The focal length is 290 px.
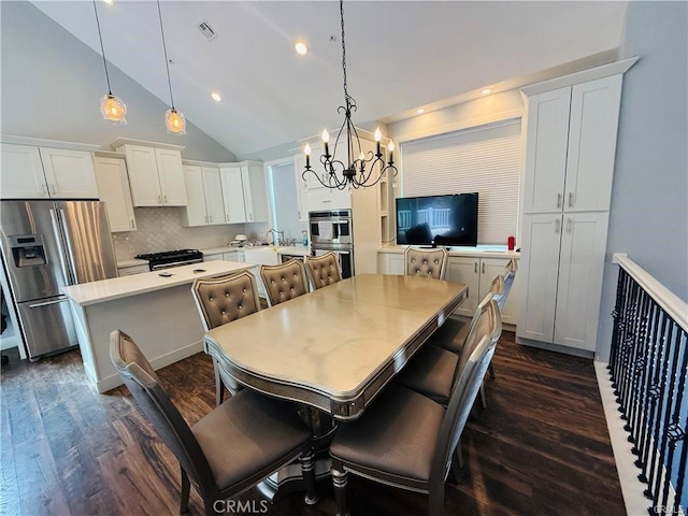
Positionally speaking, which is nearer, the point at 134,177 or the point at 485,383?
the point at 485,383

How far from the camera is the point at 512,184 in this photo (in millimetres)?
3479

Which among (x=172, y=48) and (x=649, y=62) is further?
(x=172, y=48)

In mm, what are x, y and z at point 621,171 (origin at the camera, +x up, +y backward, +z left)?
(719, -2369, -2309)

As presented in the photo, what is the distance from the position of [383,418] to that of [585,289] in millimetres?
2431

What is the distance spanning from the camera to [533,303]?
2.88 metres

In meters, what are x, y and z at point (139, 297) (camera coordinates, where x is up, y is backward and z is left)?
(-0.38, -2.75, 1.97)

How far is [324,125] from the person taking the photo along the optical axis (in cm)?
434

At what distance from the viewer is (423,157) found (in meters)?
4.10

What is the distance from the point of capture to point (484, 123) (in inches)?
135

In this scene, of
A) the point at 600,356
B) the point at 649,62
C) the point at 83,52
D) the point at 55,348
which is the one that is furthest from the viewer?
the point at 83,52

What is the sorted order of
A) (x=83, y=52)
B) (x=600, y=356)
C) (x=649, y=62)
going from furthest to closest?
(x=83, y=52) → (x=600, y=356) → (x=649, y=62)

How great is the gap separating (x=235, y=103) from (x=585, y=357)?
5449mm

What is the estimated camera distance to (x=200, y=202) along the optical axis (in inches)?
205

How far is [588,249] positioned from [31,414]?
493 centimetres

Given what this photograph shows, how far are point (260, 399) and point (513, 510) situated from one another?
138cm

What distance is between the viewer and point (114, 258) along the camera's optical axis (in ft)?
12.4

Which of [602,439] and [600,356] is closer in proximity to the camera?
[602,439]

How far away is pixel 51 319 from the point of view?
3391 millimetres

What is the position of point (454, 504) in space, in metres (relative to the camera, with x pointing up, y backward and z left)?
(-1.25, -1.44, -0.56)

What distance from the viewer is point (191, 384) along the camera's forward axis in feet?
8.61

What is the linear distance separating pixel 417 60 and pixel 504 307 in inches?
114

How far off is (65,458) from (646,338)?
369 cm
